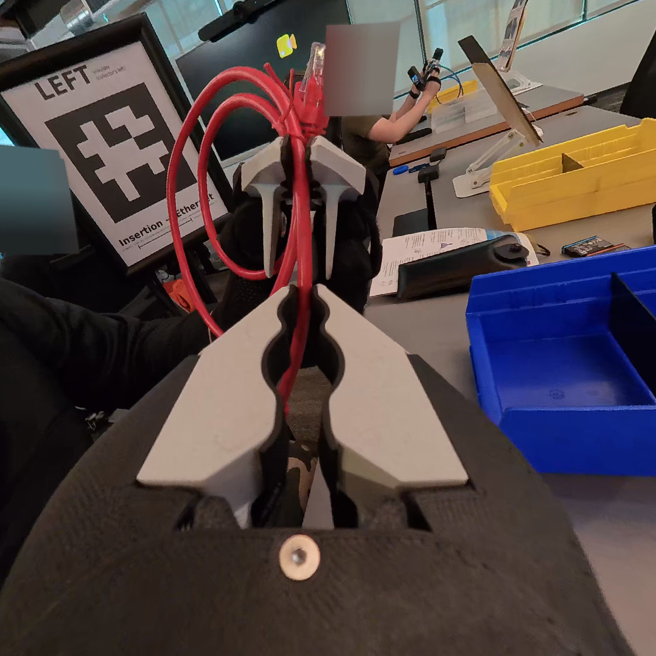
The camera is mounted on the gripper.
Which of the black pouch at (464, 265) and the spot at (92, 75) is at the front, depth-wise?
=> spot at (92, 75)
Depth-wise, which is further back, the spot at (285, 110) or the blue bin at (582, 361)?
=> blue bin at (582, 361)
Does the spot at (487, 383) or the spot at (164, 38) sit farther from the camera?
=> spot at (164, 38)
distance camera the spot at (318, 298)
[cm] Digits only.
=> 12.3
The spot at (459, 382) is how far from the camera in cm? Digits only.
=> 44.1
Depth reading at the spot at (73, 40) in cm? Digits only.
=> 42.5
